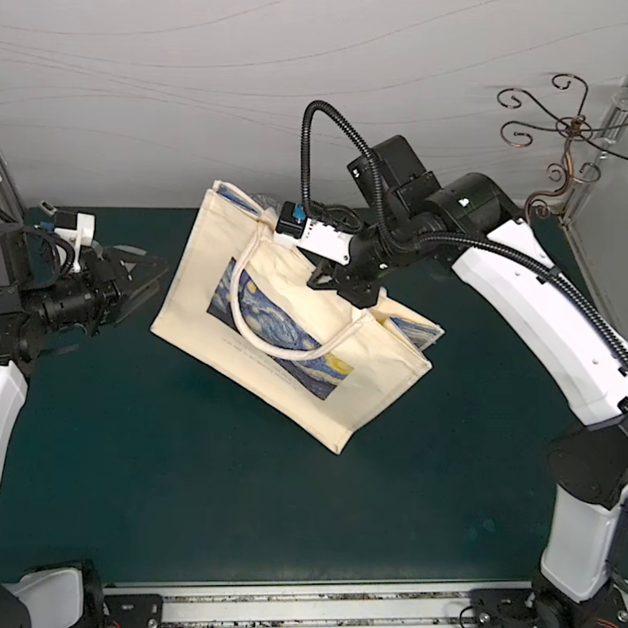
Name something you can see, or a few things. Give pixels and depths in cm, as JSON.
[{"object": "copper jewelry stand black base", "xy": [579, 126], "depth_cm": 91.0}]
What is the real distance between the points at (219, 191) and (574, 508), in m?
0.534
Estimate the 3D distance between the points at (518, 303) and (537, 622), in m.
0.494
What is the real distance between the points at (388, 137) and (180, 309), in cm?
46.8
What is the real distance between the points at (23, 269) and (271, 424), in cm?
46.4
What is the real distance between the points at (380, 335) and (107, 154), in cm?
70.9
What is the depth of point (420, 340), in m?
0.750
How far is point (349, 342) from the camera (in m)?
0.742
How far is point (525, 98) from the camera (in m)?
0.958
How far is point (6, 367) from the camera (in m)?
0.514
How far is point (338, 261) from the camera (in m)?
0.657
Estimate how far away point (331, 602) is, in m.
0.777
